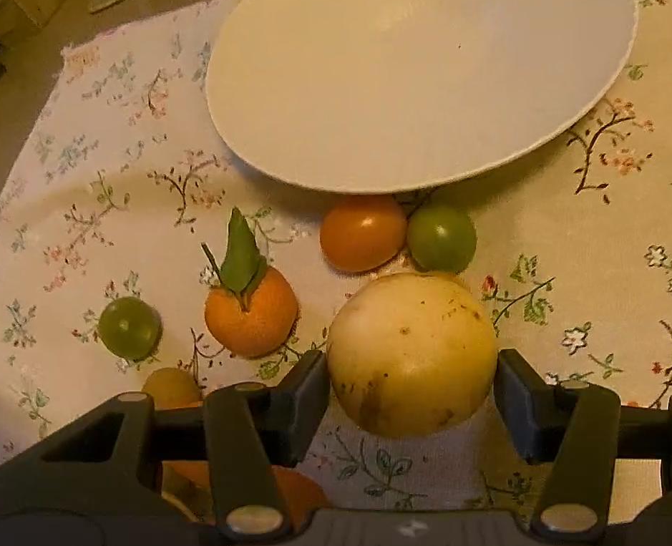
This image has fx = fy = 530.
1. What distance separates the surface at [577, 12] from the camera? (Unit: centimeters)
20.4 centimeters from the camera.
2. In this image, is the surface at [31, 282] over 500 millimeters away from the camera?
no
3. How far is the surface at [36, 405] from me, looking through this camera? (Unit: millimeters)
Around 263 millimeters.
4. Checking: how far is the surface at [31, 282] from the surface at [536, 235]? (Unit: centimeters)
About 29.8 centimeters apart.
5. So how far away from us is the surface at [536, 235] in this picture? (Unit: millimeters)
194 millimeters.
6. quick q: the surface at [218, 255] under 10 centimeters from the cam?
no
